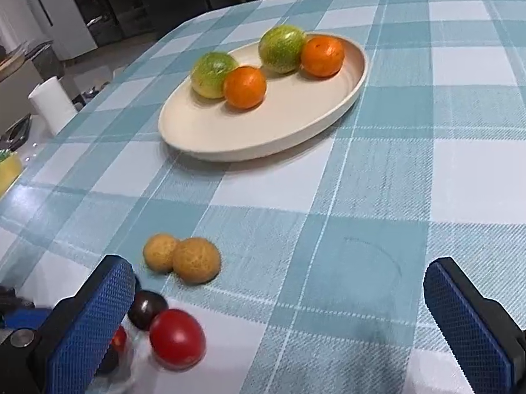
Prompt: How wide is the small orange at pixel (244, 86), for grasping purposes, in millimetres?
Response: 39 millimetres

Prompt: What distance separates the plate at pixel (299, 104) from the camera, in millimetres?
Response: 315 millimetres

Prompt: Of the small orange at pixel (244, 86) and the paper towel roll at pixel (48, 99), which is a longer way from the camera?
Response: the paper towel roll

